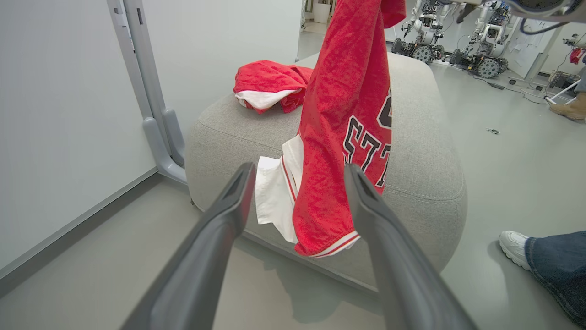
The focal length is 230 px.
Estimate depth: the point at (109, 193). In mm, please. A rough figure will do.

~582mm

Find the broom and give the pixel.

Not in the image

Find the seat. Give the pixel, then the depth in mm.

(425, 151), 392mm

